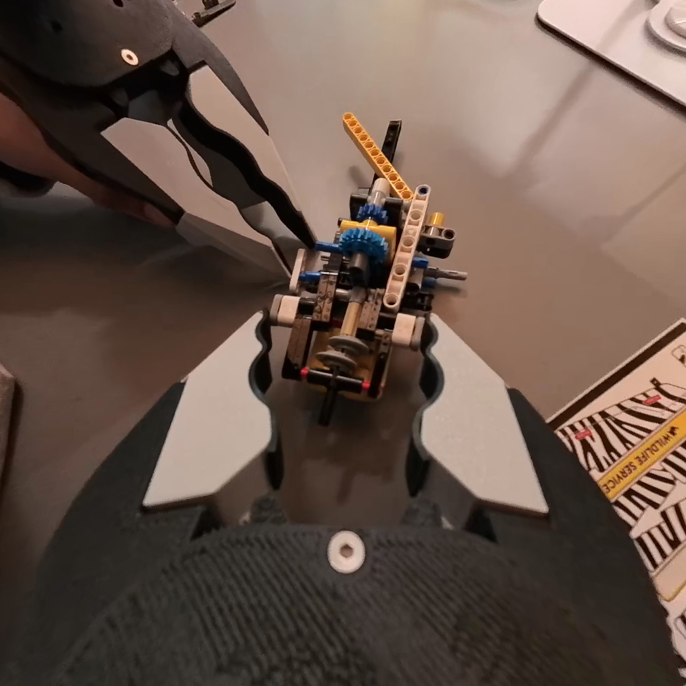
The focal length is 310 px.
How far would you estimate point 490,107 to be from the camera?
236 millimetres

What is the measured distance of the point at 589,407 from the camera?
15.2cm

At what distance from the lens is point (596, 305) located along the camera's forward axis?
171 mm

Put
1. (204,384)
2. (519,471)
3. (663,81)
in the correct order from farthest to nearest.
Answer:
(663,81) → (204,384) → (519,471)

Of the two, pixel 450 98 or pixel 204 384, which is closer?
pixel 204 384

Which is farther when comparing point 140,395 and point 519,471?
point 140,395

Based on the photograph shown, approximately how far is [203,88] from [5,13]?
6.7 cm

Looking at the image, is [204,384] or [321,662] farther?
[204,384]

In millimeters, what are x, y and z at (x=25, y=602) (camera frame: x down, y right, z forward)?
(117, -143, 142)

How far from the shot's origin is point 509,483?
64mm

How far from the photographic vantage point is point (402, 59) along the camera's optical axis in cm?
26.7

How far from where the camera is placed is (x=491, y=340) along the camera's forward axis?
0.554 feet

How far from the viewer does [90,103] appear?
0.126 meters

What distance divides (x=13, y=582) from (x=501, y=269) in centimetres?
29.4

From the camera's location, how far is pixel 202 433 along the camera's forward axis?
0.075m

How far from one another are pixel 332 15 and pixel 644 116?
29.3 centimetres

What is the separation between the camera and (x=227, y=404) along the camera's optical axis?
83mm

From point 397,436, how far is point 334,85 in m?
0.291

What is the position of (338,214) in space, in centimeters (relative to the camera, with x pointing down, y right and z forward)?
(-8.8, -0.3, 21.0)

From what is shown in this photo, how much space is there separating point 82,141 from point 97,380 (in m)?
0.122

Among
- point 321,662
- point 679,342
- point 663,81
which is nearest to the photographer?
point 321,662

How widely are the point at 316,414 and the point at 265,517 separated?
0.104 m

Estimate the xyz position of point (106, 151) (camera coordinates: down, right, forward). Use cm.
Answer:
(-7.9, -9.8, 12.8)
